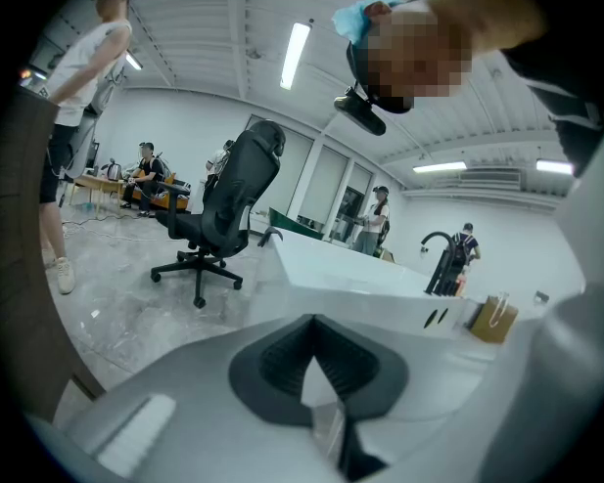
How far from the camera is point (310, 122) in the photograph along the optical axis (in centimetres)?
256.9

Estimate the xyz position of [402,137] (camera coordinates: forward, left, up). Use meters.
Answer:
(2.081, -1.877, 1.975)

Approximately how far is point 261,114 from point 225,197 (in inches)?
120.87

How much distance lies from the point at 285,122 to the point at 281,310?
3.63 m

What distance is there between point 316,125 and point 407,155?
1999mm

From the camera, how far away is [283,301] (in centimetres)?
24.5

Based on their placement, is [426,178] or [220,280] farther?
[426,178]

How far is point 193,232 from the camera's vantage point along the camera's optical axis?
2.156 feet

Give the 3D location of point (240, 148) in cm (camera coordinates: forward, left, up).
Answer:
(59.2, 28.9, 43.3)

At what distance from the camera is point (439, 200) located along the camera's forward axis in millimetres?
2822

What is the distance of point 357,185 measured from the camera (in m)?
3.50

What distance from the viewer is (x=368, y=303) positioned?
0.946 ft

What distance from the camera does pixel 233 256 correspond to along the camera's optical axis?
1.57 metres

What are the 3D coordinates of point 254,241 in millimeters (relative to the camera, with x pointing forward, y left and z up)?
(2529, 842, 8)

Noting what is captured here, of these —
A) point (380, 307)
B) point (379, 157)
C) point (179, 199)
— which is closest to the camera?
point (380, 307)

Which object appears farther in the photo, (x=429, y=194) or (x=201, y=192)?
(x=429, y=194)

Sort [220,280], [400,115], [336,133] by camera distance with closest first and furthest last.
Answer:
[220,280] → [400,115] → [336,133]

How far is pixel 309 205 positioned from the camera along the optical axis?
130.16 inches

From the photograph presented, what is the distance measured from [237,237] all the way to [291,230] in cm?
173.5

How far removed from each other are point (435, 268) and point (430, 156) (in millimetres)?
2383

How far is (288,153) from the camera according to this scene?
290.9 cm

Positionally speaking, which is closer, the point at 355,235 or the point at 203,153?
the point at 203,153

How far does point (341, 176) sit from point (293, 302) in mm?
3632
